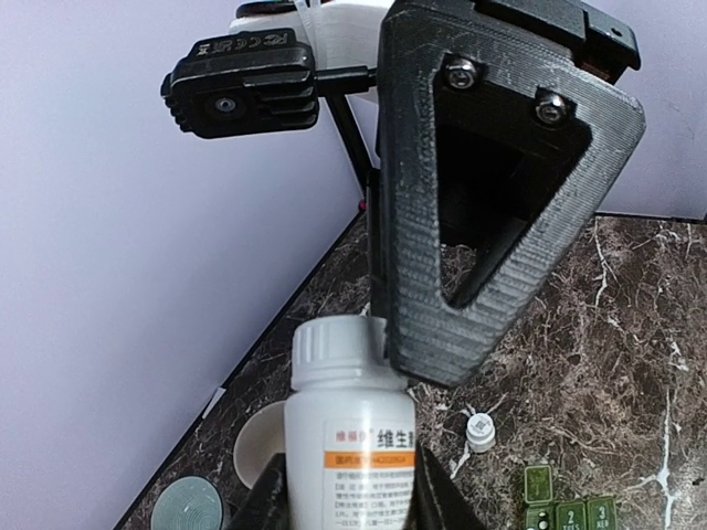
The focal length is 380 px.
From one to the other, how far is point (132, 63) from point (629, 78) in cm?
73.3

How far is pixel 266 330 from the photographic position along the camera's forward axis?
0.660 m

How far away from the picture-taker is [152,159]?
0.470 meters

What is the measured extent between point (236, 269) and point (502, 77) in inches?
22.70

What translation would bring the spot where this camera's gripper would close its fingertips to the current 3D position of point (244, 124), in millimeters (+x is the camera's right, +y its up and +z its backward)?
(-39, 106, -37)

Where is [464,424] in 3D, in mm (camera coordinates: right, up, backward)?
(134, -176, -384)

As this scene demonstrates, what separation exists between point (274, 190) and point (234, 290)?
0.189 metres

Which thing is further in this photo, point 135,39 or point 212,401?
point 212,401

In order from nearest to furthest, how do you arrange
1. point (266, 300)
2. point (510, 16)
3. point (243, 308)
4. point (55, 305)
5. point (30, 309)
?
point (510, 16) < point (30, 309) < point (55, 305) < point (243, 308) < point (266, 300)

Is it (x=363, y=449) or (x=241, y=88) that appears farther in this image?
(x=241, y=88)

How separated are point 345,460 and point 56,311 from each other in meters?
0.474

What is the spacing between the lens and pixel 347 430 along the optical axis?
0.073 m

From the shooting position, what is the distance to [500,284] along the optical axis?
0.068 meters

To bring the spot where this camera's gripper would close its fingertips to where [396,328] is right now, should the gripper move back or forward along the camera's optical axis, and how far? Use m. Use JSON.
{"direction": "back", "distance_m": 0.023}

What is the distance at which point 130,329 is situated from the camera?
0.464 metres

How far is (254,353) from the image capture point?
0.596 metres

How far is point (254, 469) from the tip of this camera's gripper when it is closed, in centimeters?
26.1

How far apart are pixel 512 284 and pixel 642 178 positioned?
674 mm

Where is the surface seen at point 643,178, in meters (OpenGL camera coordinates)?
(0.521, 0.154, -0.505)

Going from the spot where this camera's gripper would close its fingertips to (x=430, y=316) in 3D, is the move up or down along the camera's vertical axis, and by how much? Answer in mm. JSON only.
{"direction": "up", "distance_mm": 45}

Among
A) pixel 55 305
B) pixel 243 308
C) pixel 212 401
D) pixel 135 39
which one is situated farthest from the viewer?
pixel 243 308

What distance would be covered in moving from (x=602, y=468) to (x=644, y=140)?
50.9 cm

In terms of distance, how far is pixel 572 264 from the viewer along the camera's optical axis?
487 millimetres

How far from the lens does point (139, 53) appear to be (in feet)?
1.386

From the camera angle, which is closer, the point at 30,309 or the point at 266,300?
the point at 30,309

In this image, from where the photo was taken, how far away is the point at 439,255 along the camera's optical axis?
70mm

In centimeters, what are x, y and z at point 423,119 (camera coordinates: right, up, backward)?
(1.6, 2.9, -7.1)
